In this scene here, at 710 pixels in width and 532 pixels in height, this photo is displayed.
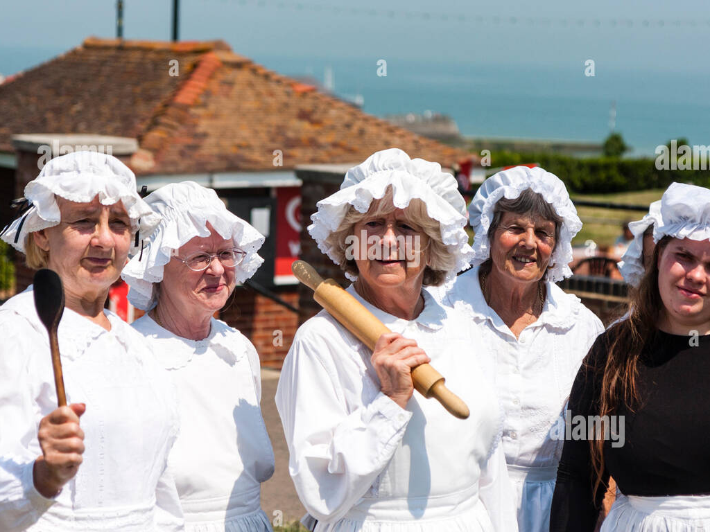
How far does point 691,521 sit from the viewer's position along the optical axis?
2984 mm

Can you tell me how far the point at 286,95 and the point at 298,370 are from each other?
1200 cm

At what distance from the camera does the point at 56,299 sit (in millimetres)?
2445

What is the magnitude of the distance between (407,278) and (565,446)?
0.81 m

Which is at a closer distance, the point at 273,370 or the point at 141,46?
the point at 273,370

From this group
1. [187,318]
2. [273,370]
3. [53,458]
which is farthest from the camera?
[273,370]

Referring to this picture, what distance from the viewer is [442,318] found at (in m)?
3.13

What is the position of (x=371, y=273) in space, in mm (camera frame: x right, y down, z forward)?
(50, 24, 2992)

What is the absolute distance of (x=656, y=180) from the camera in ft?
120

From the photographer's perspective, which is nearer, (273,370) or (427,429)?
(427,429)

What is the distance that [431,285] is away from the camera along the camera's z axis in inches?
126

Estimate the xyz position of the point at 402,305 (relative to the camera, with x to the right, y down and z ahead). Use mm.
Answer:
(145, 121, 3086)

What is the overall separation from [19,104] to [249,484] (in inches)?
580

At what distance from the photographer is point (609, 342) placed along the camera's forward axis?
322cm

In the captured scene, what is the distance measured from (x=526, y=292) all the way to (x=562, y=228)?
11.1 inches

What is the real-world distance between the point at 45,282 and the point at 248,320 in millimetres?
8489

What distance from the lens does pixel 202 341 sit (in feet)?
11.3

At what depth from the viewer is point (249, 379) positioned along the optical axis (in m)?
3.47

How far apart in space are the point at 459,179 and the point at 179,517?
29.9 feet

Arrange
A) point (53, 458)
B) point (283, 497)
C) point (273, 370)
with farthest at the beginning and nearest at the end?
point (273, 370) → point (283, 497) → point (53, 458)

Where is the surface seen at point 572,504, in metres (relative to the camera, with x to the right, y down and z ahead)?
(0.70, 0.76, 3.22)

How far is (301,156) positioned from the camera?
12.6 metres
